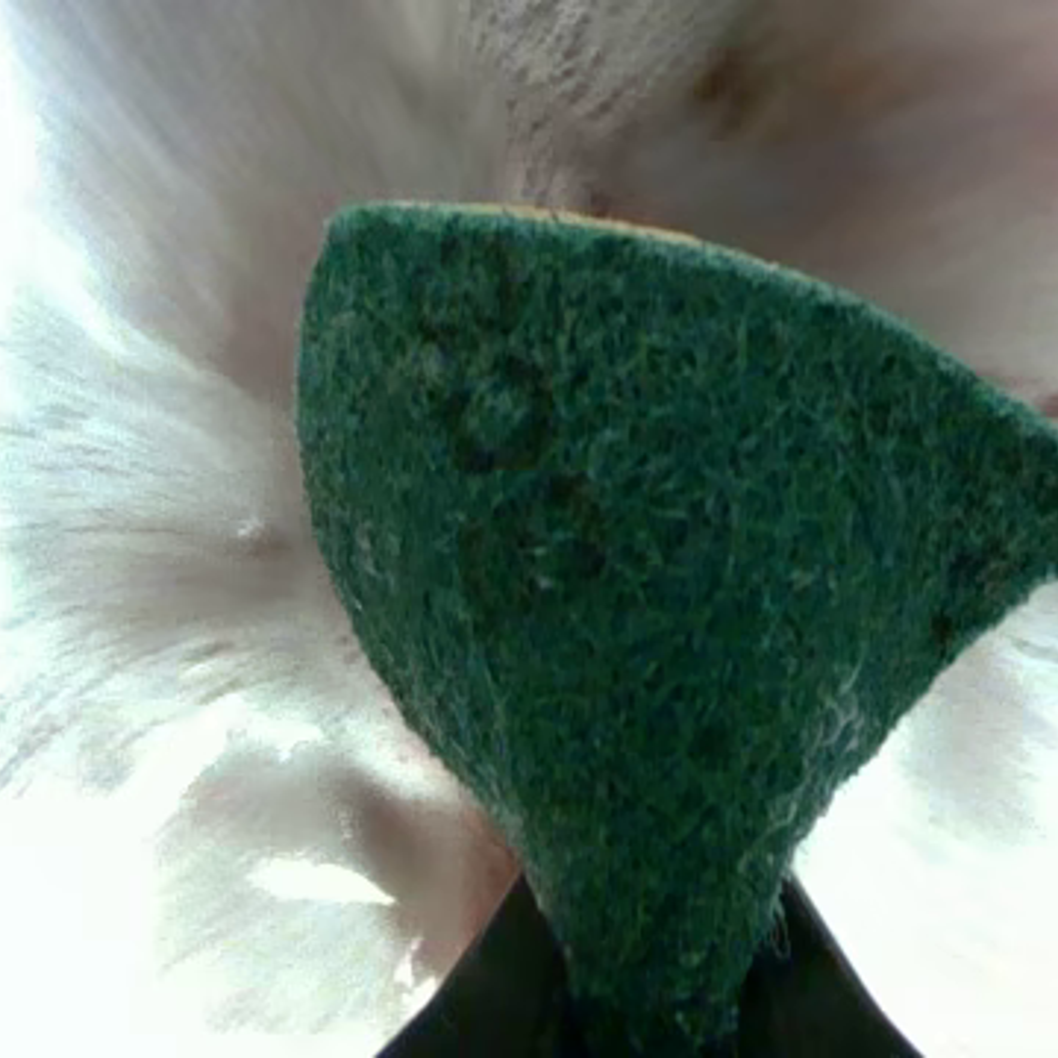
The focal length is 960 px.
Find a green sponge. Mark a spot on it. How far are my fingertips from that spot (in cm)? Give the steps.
Where the fingertips would meet: pixel (644, 869), depth ≈ 9.5 cm
Green sponge: pixel (677, 559), depth ≈ 6.7 cm
Ahead = object depth - fingertip depth = 6.7 - 9.5 = -2.8 cm
Right of the fingertips ≈ 0.3 cm
Down from the fingertips ≈ -3.2 cm
Straight-line distance = √(ahead² + right² + down²) = √((-2.8)² + 0.3² + (-3.2)²) = 4.3 cm
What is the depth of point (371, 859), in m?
0.122
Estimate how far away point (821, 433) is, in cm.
6.9
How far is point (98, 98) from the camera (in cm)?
10.9
